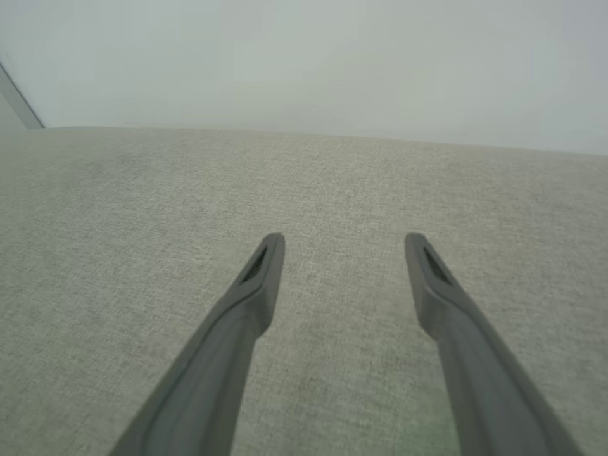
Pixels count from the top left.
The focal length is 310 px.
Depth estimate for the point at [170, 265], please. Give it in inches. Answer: 7.6 inches
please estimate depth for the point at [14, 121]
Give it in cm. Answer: 72.1 centimetres
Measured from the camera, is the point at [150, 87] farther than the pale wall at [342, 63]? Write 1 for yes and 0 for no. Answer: 1
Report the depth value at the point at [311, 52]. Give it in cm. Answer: 42.8 centimetres
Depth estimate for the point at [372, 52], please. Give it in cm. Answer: 39.8 centimetres
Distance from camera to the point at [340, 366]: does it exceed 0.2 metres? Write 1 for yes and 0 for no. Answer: 0
